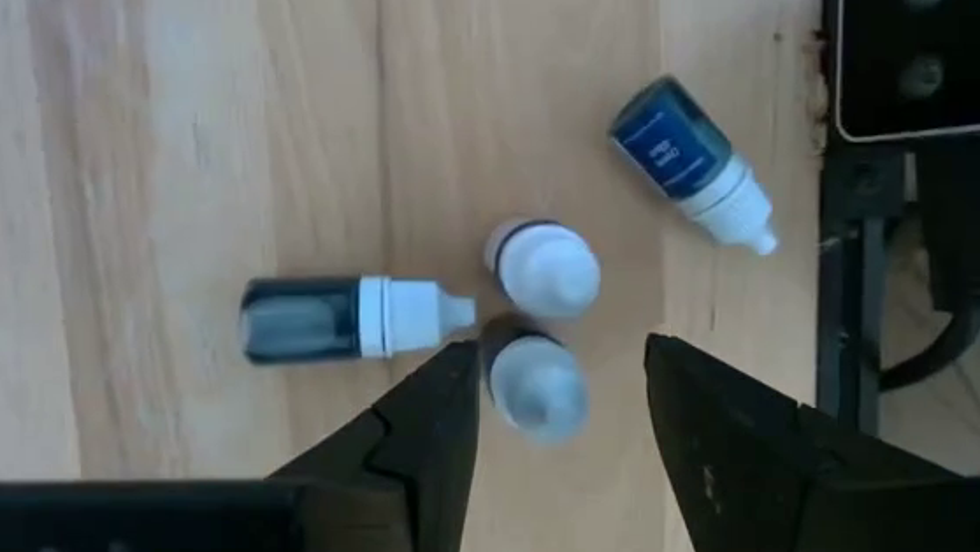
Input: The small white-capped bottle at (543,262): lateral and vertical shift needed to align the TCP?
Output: Left 4 millimetres, up 19 millimetres.
